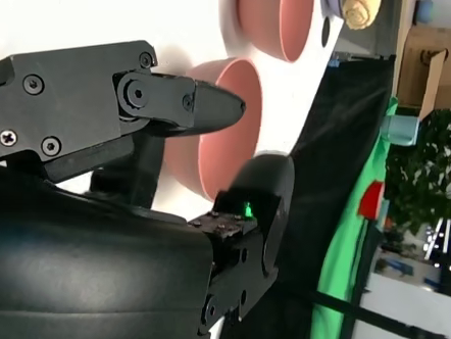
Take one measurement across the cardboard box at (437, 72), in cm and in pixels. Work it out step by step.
Actual span ≈ 35.3 cm
Endpoints: (431, 110), (444, 28)
Span in the image = sqrt((444 - 431)^2 + (110 - 28)^2) = 83 px
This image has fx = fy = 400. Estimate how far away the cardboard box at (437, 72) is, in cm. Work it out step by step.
Distance from the camera = focal length * actual span / span in the image = 400 * 35.3 / 83 = 170.1 cm
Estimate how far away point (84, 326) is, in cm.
6.6
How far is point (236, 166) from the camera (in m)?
0.377
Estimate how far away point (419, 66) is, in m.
1.718
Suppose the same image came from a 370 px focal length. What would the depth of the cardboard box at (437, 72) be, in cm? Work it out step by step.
Distance from the camera = focal length * actual span / span in the image = 370 * 35.3 / 83 = 157.4 cm
